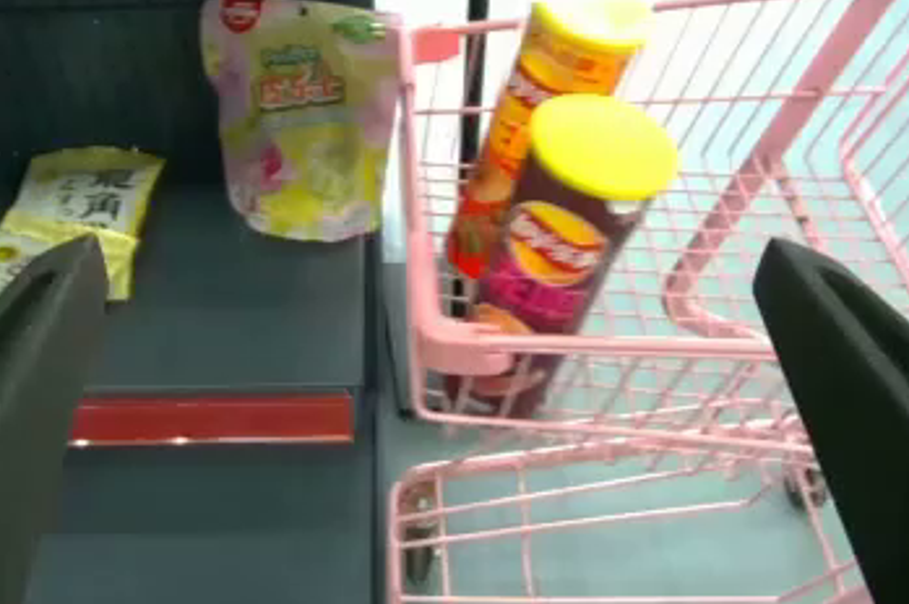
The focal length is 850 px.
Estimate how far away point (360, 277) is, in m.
0.74
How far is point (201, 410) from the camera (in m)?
0.67
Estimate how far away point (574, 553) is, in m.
1.12
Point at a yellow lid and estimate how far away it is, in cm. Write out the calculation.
Pixel: (605, 22)
Endpoints: (540, 24), (649, 24)
Span in the image = 649 - 540 = 109 px
True span ≈ 6.0 cm
Distance from the camera = focal length * true span / span in the image = 850 * 6.0 / 109 = 46.8 cm
